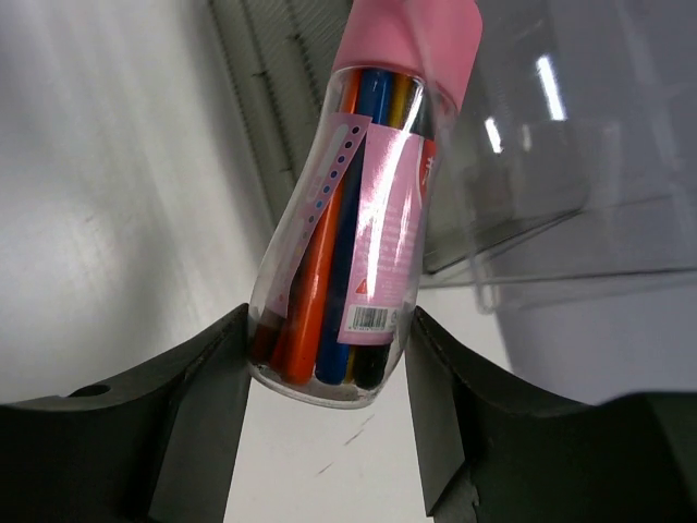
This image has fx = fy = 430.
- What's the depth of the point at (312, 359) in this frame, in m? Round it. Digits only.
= 0.11
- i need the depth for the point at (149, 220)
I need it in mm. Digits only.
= 297
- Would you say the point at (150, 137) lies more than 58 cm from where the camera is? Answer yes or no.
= No.
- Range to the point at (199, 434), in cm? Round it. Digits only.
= 9
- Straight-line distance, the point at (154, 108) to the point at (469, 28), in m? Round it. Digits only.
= 0.26
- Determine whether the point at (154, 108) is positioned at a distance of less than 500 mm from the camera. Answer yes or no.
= Yes.
